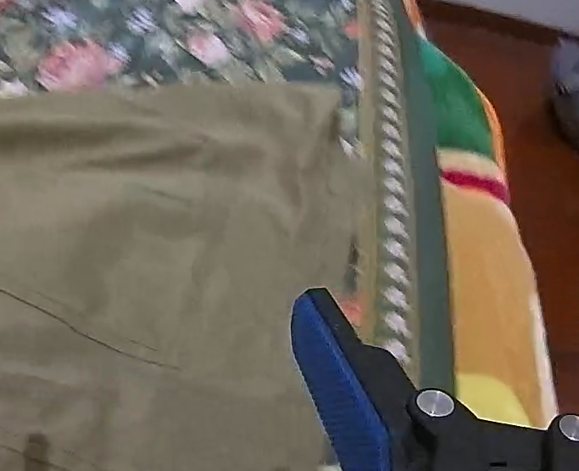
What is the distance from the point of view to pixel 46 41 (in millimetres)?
381

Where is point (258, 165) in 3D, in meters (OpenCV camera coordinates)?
(-0.018, -0.041, 0.310)

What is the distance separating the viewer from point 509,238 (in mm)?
386

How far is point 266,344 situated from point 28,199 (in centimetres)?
13.7

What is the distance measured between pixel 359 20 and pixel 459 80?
0.114 meters

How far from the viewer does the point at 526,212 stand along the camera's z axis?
1193 millimetres

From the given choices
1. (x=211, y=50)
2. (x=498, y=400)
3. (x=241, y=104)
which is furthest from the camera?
(x=211, y=50)

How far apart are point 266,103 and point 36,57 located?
20.1 cm

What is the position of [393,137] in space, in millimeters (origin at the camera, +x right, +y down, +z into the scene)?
(84, -73, 403)

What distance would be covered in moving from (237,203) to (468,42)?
5.335ft

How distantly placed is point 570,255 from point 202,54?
1073 millimetres

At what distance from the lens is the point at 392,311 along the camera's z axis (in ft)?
1.014

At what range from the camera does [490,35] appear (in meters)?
1.716

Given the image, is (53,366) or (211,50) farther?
(211,50)

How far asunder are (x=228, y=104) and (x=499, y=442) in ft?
0.937

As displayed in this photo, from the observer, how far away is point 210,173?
0.964 ft

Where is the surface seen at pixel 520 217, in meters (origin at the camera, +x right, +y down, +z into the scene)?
(0.562, -0.025, 1.177)

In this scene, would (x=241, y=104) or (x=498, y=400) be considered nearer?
(x=498, y=400)

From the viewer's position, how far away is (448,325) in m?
0.312

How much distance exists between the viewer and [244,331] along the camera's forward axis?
0.788 ft

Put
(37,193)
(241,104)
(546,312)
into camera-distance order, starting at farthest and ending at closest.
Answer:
(546,312) → (241,104) → (37,193)

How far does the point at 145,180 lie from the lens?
0.276 metres

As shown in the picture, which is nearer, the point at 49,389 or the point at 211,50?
the point at 49,389
